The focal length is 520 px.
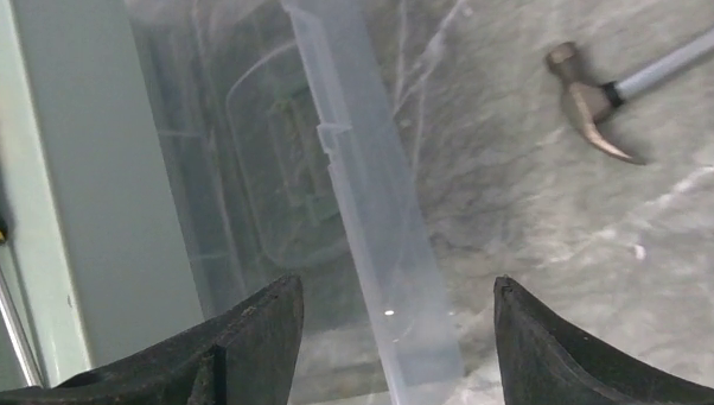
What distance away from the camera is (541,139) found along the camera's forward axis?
0.31 metres

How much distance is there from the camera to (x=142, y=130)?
0.27m

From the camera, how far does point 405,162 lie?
0.36 metres

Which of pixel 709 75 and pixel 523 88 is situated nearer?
pixel 709 75

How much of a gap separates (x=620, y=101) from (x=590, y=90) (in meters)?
0.02

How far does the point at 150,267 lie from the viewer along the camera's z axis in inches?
10.09

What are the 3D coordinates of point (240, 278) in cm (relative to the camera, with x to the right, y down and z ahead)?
(-10.2, 6.7, 46.7)

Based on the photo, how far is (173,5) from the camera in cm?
51.2

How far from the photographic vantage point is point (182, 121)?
505mm

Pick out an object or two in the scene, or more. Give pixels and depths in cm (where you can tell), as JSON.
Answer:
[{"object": "translucent lid", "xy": [361, 164]}, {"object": "hammer", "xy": [675, 57], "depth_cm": 25.5}]

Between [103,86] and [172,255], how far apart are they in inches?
3.47

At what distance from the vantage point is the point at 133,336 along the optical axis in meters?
0.24

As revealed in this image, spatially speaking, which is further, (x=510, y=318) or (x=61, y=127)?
(x=61, y=127)

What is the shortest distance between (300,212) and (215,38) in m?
0.18

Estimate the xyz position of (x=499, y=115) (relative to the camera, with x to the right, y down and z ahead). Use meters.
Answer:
(0.092, -0.055, 0.324)

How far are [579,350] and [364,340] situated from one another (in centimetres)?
31.9

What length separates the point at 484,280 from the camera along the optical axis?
33.3cm

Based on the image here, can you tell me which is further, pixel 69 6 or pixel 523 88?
pixel 523 88
